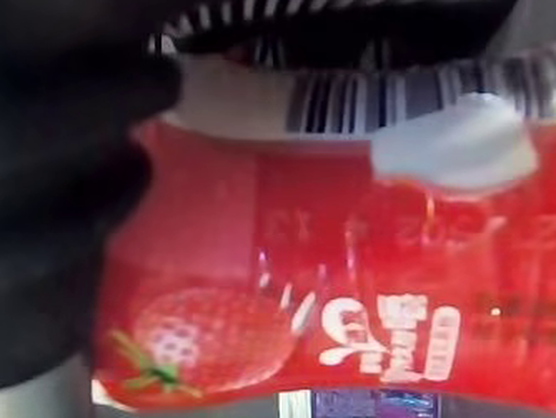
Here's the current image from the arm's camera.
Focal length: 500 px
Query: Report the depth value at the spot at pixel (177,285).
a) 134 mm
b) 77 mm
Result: b) 77 mm
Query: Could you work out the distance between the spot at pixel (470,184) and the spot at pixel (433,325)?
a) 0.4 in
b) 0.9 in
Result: b) 0.9 in
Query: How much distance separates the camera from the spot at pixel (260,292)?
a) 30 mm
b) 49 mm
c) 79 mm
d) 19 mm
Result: c) 79 mm
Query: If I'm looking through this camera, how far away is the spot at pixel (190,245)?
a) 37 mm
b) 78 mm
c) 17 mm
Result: b) 78 mm
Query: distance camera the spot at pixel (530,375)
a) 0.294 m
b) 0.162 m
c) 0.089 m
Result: c) 0.089 m
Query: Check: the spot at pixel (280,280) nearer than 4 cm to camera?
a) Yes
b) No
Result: b) No
